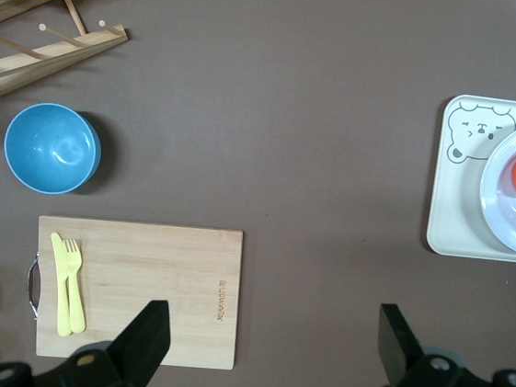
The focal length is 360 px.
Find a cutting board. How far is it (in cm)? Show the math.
Position in the image: (138, 263)
Endpoints: (40, 285), (237, 300)
Size in pixels = √((237 − 40)² + (300 − 285)²) = 198 px
Physical size ≈ 32.7 cm
Distance = focal length × physical size / size in pixels = 360 × 32.7 / 198 = 59.5 cm
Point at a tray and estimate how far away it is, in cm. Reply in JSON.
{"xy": [476, 122], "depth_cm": 58.8}
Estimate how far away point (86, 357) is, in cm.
10.6
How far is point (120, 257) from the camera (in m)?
0.582
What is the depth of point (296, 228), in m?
0.598
